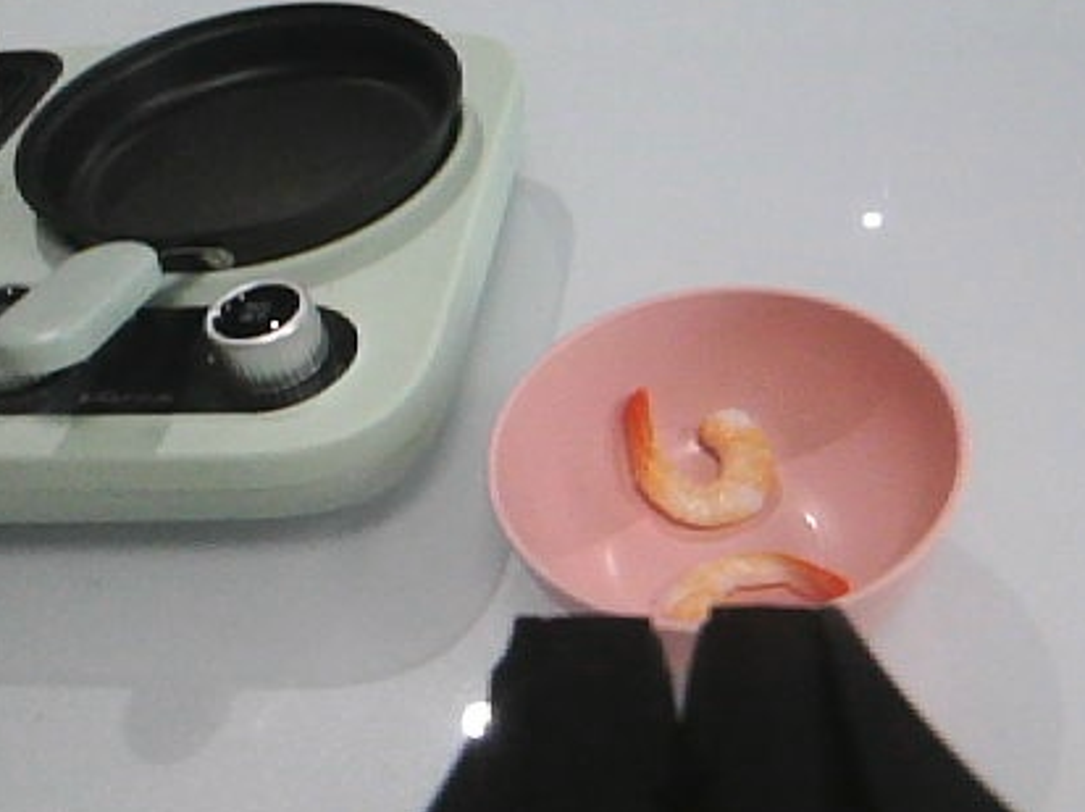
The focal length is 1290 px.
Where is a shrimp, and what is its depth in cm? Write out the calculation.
Pixel: (713, 584)
Edges: (666, 597), (826, 570)
Apparent span = √((826 − 666)² + (597 − 570)²) = 162 px
Real span ≈ 4.7 cm
Depth = focal length × real span / apparent span = 1290 × 4.7 / 162 = 37.4 cm
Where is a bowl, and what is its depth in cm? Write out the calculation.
Pixel: (857, 413)
Edges: (489, 459), (962, 459)
Apparent span = 962 − 489 = 473 px
Real span ≈ 13.0 cm
Depth = focal length × real span / apparent span = 1290 × 13.0 / 473 = 35.5 cm
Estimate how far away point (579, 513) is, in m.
0.387
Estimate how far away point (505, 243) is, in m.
0.534
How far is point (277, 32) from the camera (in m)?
0.536
